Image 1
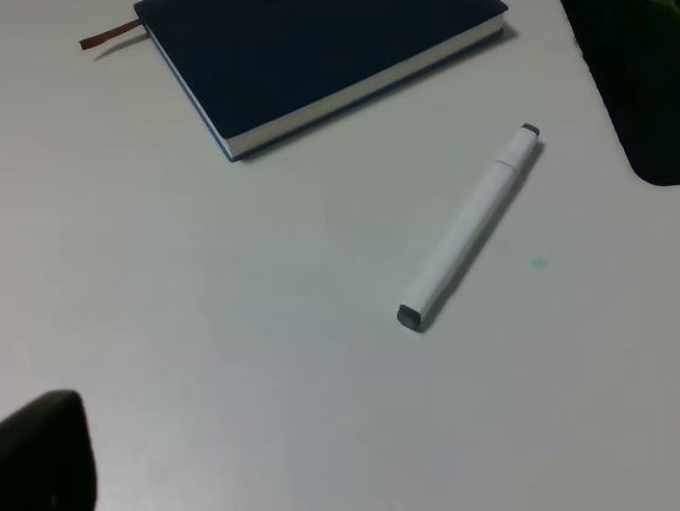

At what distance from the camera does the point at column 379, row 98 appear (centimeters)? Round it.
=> Around 48 cm.
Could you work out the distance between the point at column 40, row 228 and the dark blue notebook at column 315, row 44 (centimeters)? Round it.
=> Around 21 cm.
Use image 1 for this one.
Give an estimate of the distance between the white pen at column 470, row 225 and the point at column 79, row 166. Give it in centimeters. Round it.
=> Around 25 cm.
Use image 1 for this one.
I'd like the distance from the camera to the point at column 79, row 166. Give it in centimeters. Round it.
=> Around 47 cm.
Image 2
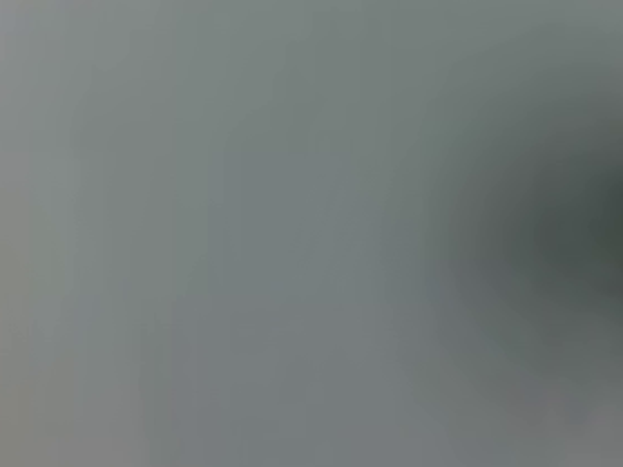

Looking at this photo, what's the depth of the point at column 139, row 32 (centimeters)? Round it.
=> Around 31 cm.
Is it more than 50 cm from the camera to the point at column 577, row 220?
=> No.
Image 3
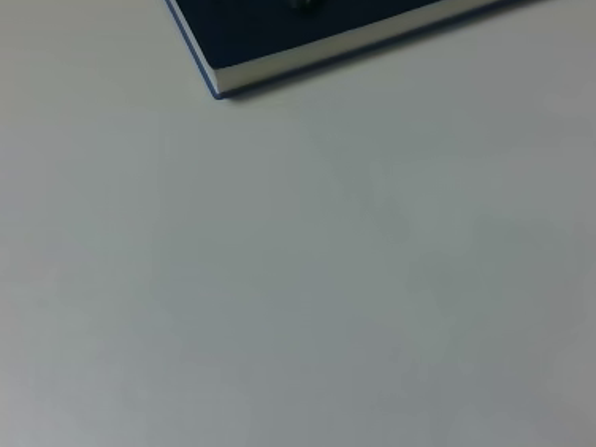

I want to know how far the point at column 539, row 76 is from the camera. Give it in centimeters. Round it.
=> Around 47 cm.
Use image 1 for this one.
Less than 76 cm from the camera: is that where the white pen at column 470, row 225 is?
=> Yes.
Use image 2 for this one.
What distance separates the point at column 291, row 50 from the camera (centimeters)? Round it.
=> Around 31 cm.
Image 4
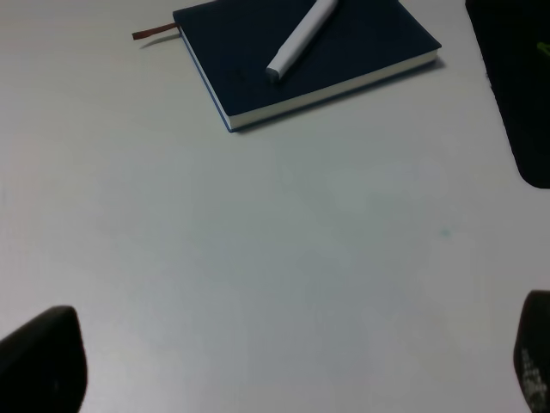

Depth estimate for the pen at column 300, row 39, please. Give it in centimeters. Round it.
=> Around 48 cm.
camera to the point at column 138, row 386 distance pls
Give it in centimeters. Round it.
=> Around 35 cm.
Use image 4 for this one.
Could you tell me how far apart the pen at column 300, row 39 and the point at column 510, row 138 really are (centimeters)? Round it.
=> Around 21 cm.
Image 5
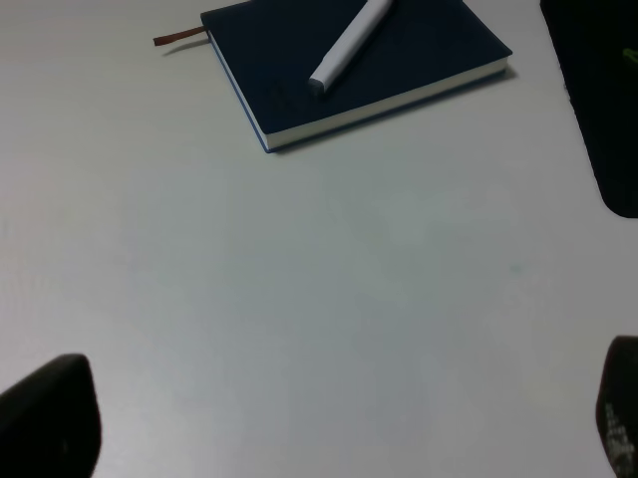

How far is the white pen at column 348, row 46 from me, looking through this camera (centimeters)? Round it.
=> Around 48 cm.
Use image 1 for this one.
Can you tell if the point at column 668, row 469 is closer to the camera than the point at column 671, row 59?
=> Yes.
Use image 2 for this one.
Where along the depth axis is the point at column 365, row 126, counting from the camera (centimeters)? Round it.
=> Around 32 cm.
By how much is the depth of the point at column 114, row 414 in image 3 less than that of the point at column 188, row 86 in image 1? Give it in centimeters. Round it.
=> 10 cm.
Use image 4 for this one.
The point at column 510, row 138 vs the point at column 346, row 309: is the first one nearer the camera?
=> No.
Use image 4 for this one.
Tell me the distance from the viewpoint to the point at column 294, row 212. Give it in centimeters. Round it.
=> Around 42 cm.
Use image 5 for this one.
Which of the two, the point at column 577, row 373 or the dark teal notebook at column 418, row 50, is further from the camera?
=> The dark teal notebook at column 418, row 50.
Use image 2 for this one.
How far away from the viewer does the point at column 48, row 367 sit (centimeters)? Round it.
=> Around 34 cm.
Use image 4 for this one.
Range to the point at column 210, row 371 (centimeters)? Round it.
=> Around 35 cm.
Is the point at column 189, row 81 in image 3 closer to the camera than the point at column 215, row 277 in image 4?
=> No.
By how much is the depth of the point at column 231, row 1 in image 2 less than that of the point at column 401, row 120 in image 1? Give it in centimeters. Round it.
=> 16 cm.
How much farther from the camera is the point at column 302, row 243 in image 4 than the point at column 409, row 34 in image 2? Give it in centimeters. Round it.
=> 9 cm.
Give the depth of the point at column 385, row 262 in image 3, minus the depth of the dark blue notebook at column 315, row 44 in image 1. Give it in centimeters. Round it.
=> -7 cm.
